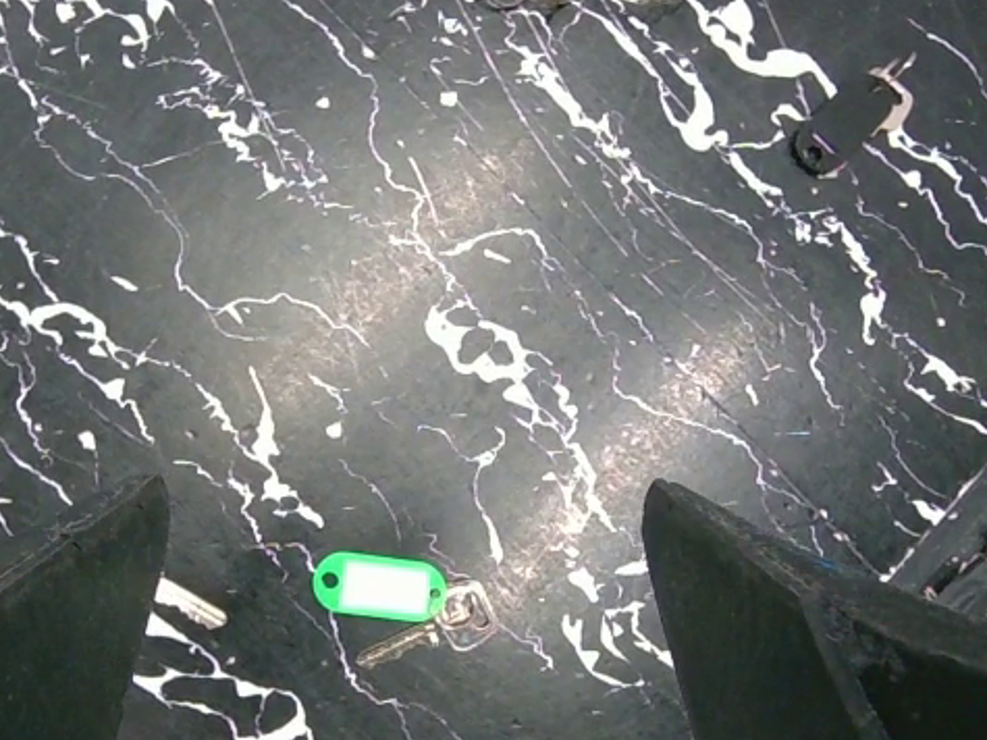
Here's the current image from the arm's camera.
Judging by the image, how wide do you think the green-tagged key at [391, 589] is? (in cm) 2.1
